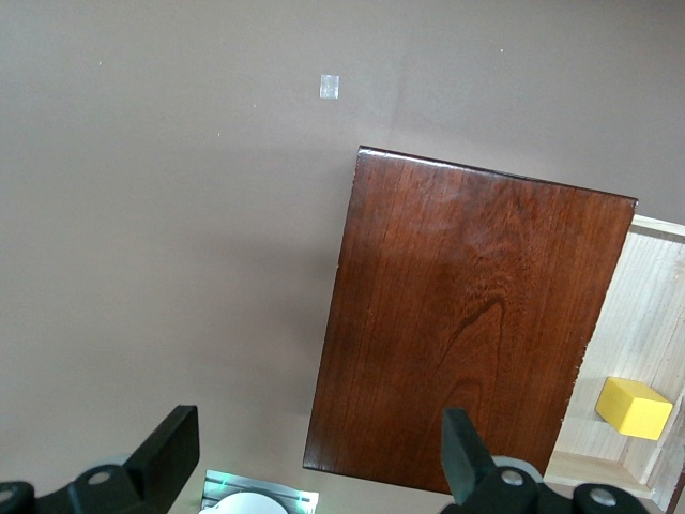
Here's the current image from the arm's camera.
### From this photo, how wide is the dark mahogany box?
About 25 centimetres

### How long would a straight line from the yellow block at column 634, row 408 to the dark mahogany box at column 470, row 321 be?
About 25 centimetres

